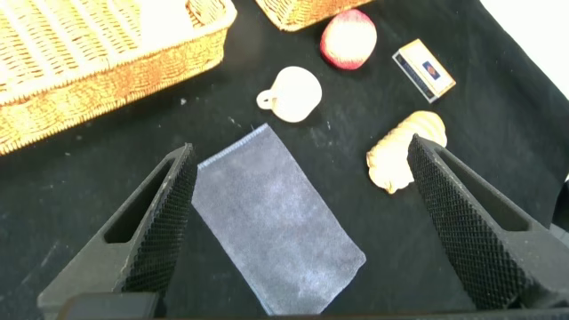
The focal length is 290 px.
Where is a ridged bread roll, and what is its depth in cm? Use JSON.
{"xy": [389, 170], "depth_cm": 33.8}
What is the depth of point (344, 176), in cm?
34.1
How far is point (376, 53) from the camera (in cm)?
44.8
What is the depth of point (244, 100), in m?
0.331
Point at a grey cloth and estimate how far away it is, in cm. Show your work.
Position in the image: (295, 254)
Edge pixels: (219, 153), (329, 302)
Size in pixels = √((329 - 219)² + (302 - 153)²) = 185 px
True size ≈ 17.8 cm
Distance = focal length × true size / size in pixels = 290 × 17.8 / 185 = 27.9 cm
